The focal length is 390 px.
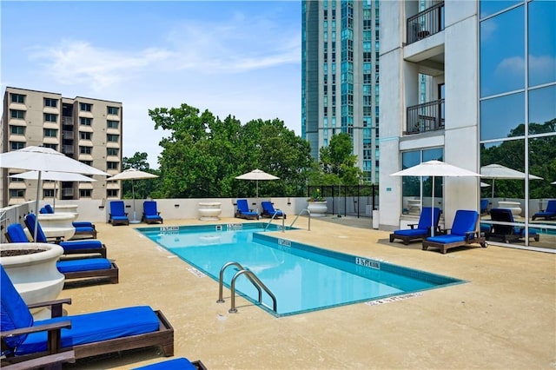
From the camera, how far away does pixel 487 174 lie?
35.3 feet

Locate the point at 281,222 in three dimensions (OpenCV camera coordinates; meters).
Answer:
(0.14, 1.74, 18.02)

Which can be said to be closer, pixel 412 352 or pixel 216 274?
pixel 412 352

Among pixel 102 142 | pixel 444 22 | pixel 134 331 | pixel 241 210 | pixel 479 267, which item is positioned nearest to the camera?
pixel 134 331

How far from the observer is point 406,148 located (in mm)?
13383

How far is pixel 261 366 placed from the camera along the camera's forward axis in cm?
340

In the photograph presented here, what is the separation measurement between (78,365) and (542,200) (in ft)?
33.5

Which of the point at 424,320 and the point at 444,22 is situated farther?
the point at 444,22

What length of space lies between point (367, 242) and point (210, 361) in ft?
27.9

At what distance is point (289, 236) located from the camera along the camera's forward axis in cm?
1264

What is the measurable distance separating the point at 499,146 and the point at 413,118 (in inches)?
143

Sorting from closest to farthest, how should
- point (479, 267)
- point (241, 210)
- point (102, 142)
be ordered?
1. point (479, 267)
2. point (241, 210)
3. point (102, 142)

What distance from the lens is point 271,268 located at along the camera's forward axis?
30.4 ft

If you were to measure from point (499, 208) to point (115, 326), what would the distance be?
1033 cm

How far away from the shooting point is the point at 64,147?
6512 cm

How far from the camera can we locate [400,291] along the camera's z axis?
705cm

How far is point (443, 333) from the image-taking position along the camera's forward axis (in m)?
4.25

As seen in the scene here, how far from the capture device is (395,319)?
468cm

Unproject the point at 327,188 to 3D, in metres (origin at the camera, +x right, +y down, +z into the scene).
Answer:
(3.76, 0.23, 29.97)

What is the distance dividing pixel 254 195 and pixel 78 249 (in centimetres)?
2162

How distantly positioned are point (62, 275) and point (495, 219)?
1047cm

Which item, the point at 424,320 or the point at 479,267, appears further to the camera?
the point at 479,267

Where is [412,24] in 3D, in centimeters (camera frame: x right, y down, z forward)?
(474, -566, 1381)
